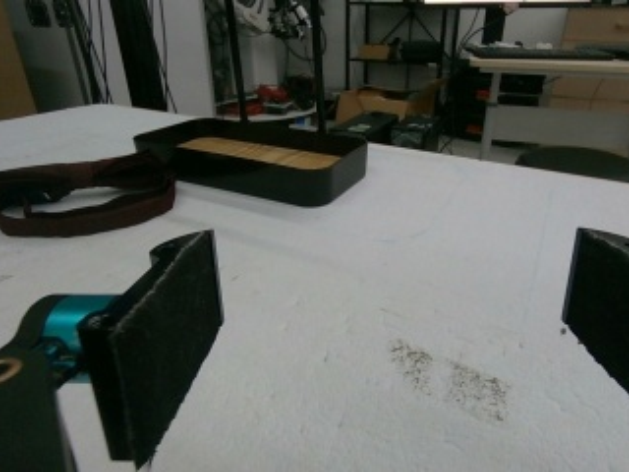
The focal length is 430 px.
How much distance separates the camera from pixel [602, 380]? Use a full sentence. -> From the lens, pixel [602, 380] is about 16.2 cm away.
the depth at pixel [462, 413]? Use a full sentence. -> In this image, the depth of pixel [462, 413] is roughly 15.3 cm.
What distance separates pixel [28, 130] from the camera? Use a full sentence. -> The estimated depth of pixel [28, 130] from the camera is 54.5 cm.
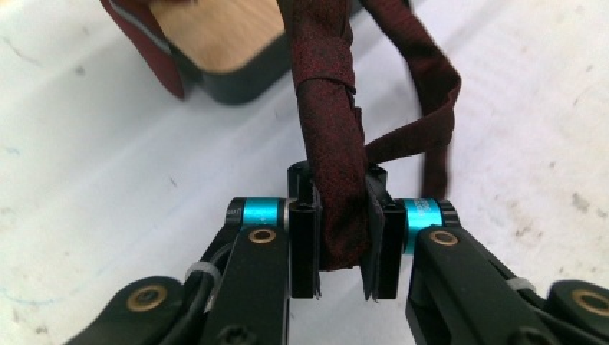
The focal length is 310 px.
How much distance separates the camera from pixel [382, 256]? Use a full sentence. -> From the lens, pixel [382, 256] is about 8.0 cm away.
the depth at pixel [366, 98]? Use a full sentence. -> In this image, the depth of pixel [366, 98] is roughly 17.2 cm.
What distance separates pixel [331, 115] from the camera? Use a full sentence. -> The estimated depth of pixel [331, 115] from the camera is 7.5 cm.
